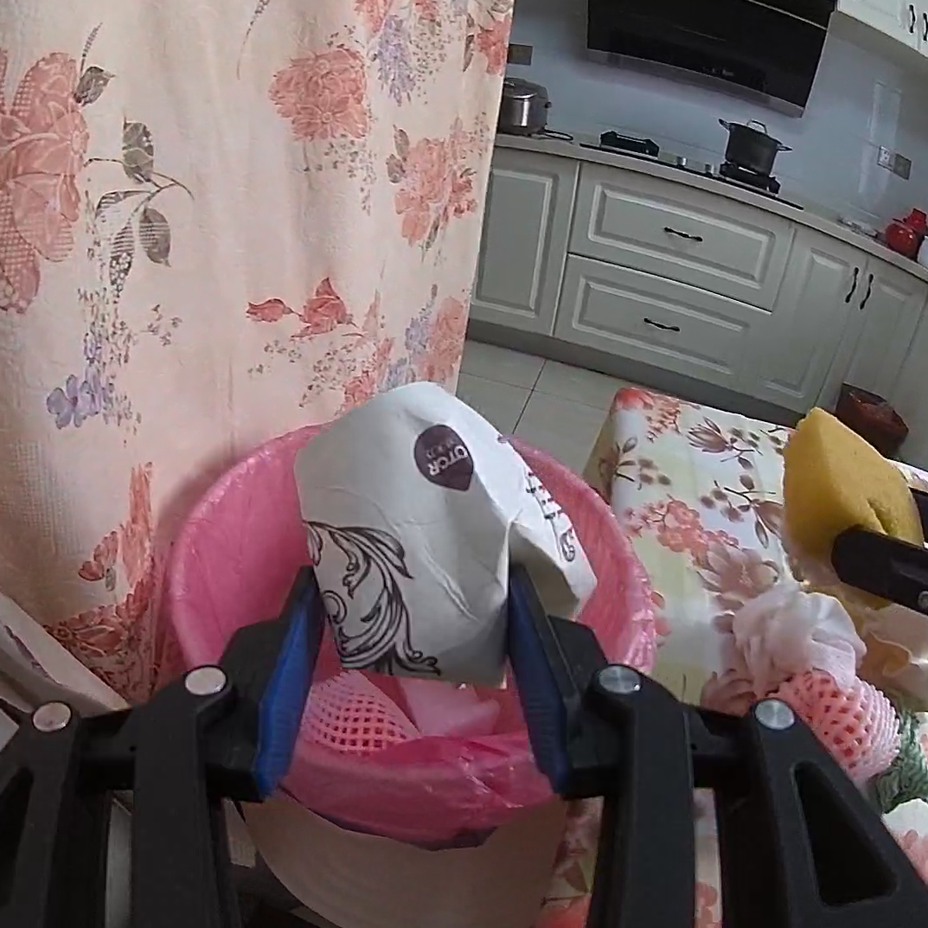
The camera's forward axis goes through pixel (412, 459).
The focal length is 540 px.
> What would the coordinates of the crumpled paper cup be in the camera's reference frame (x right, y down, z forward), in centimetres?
(0.1, 1.7, 10.6)
